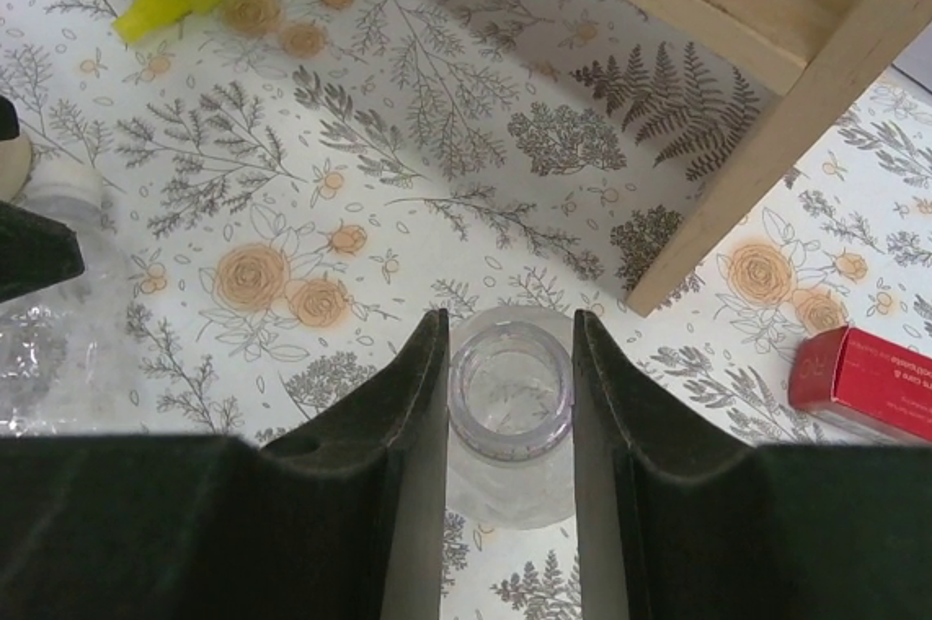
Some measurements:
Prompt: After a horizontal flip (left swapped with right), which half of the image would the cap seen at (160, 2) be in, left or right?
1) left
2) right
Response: 2)

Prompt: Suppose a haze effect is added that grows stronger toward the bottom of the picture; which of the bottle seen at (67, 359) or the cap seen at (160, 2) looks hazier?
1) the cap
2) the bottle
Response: 2)

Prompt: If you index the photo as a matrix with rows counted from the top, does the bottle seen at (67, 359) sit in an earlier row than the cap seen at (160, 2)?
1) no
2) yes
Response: 1)

